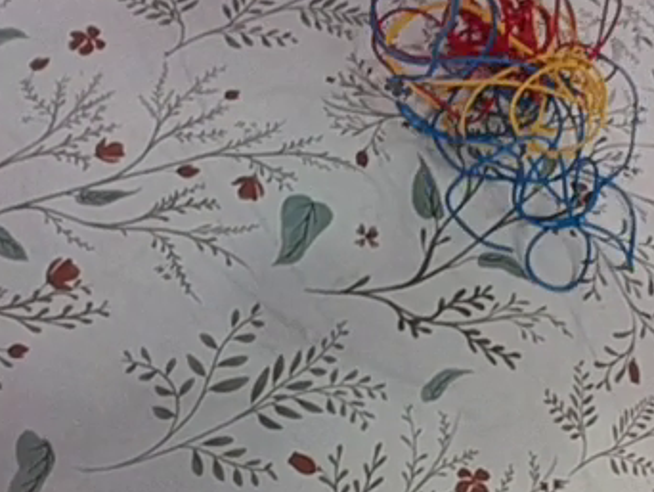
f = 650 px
farther from camera: the point at <482, 177> or the point at <136, 244>? Reply in plain English.
the point at <482, 177>
How much more depth does the point at <446, 41> have than the point at <184, 288>? Reply in plain English.
The gap is 91 mm.
what is distance of the point at <283, 217> to the camera
Reply in plain English.
I'd estimate 248 mm.
